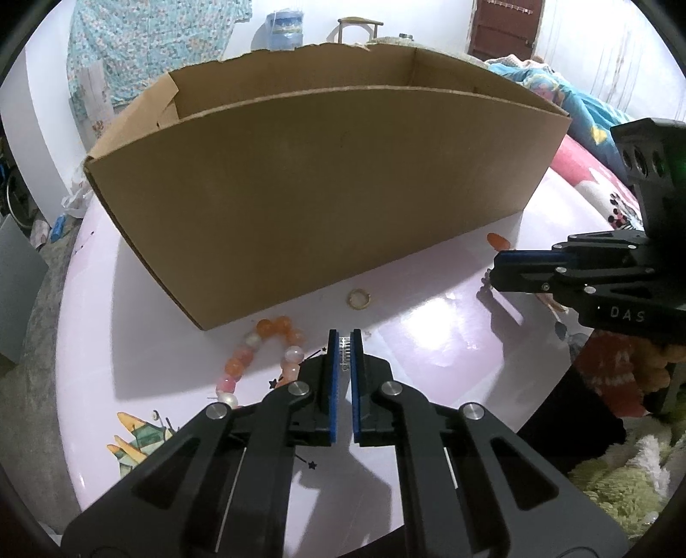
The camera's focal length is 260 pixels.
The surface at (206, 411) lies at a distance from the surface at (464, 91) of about 33.0 centimeters.
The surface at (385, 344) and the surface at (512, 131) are 14.0 centimeters apart.
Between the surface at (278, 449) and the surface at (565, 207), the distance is 34.7 centimeters.
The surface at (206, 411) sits 6.3 centimeters from the camera.
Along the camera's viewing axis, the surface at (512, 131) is 11.0 centimeters out.
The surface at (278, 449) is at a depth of 5.4 centimeters.
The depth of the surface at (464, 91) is 21.3 centimeters.
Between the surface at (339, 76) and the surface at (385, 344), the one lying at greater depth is the surface at (339, 76).
